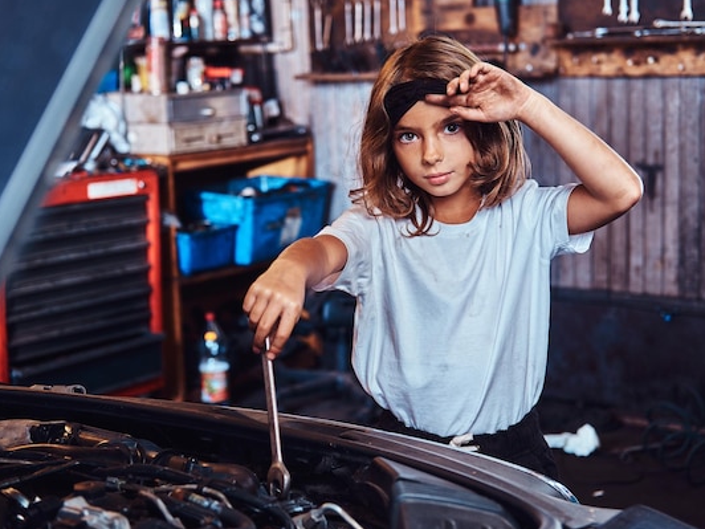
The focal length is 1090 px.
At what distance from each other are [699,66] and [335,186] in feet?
5.95

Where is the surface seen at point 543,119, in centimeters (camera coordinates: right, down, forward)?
(32, -24, 181)

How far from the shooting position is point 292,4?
5286 mm

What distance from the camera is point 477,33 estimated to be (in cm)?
474

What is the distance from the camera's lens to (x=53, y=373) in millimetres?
4074

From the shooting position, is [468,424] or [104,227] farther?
[104,227]

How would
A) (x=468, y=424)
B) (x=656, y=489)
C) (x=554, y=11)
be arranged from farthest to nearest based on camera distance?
(x=554, y=11), (x=656, y=489), (x=468, y=424)

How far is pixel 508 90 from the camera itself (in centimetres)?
183

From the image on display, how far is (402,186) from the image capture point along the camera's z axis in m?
2.12

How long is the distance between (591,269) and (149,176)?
1.88 meters

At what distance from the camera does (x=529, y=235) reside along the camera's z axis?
2.04 m

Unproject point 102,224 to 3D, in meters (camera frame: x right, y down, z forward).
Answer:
(-0.96, -0.15, 4.18)

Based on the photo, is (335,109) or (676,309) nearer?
(676,309)

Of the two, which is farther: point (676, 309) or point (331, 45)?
point (331, 45)

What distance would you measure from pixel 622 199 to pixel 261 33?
367 cm

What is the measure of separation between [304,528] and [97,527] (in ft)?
0.80

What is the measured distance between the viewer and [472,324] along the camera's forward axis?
2.01 meters

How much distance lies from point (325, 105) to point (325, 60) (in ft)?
0.72

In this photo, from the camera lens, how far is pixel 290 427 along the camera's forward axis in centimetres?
156

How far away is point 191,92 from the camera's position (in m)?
4.73

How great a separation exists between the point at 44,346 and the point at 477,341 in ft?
8.13

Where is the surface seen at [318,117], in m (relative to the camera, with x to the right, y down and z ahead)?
(-0.16, -0.72, 5.30)

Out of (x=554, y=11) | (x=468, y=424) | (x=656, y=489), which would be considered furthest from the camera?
(x=554, y=11)
